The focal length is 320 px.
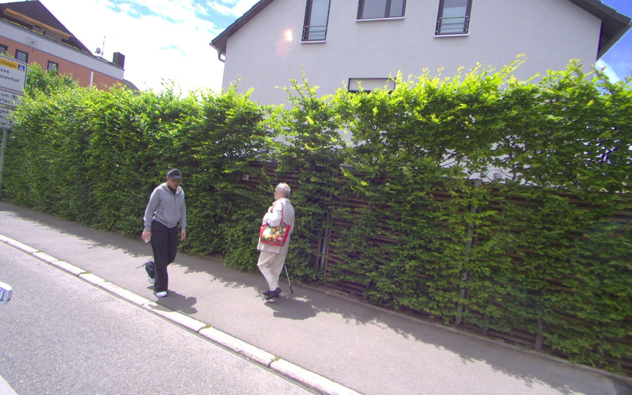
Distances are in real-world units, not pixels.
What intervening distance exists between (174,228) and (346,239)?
251cm

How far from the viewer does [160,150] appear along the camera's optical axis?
665 cm

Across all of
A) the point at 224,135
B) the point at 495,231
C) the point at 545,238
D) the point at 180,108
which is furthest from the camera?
the point at 180,108

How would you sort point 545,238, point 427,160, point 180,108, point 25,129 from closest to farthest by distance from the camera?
point 545,238
point 427,160
point 180,108
point 25,129

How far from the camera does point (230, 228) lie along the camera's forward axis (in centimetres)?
598

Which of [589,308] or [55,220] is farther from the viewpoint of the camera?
[55,220]

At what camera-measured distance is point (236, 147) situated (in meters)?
6.02

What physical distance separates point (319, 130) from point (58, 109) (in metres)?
8.31

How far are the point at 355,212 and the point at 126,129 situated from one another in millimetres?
5459

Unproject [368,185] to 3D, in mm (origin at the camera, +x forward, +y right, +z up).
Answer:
(4464, 705, 283)

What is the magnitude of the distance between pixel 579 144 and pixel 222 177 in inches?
221

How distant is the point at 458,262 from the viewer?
4.24m

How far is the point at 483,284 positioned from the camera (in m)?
3.93

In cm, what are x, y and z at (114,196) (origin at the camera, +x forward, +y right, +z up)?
(763, -477, 22)

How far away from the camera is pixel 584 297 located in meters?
3.52

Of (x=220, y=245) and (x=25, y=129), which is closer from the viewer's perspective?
(x=220, y=245)

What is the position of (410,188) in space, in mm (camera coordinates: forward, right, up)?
(4308, 1231, 226)

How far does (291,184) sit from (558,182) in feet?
12.3

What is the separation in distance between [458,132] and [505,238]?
1.39 meters

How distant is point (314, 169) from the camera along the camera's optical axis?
5.20 metres

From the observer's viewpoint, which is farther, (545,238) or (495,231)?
(495,231)

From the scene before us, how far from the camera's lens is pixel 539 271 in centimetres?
381

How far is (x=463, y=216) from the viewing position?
404 centimetres
